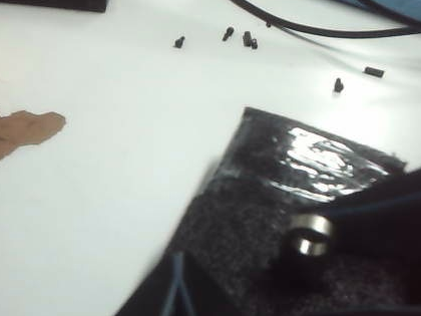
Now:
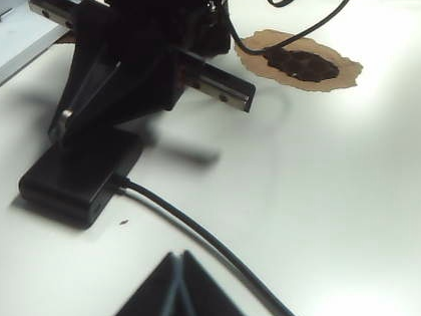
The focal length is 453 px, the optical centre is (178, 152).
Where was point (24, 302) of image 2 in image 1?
out of view
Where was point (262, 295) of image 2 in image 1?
out of view
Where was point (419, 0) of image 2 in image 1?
out of view
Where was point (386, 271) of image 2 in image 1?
out of view
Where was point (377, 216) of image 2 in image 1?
out of view
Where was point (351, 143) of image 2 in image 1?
out of view
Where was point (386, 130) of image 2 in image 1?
out of view
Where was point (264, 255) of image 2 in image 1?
out of view
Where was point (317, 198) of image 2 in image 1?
out of view
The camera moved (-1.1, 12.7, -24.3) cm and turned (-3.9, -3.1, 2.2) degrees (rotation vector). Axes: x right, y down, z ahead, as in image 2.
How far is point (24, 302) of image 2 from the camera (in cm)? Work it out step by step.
Match in image 1: out of view, so can't triangulate
Depth by eye ≈ 25.1 cm
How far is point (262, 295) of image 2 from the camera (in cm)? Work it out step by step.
Match in image 1: out of view, so can't triangulate
Depth by eye ≈ 25.9 cm
